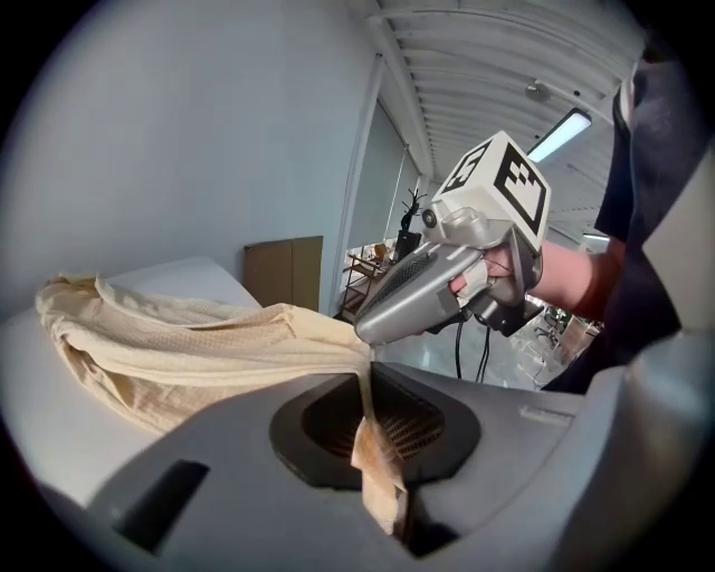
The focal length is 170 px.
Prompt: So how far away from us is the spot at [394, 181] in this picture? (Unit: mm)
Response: 2597

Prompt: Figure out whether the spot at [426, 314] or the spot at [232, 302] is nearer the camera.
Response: spot at [426, 314]

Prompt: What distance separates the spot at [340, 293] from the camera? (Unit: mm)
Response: 1786

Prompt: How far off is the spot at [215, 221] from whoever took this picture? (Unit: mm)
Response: 539

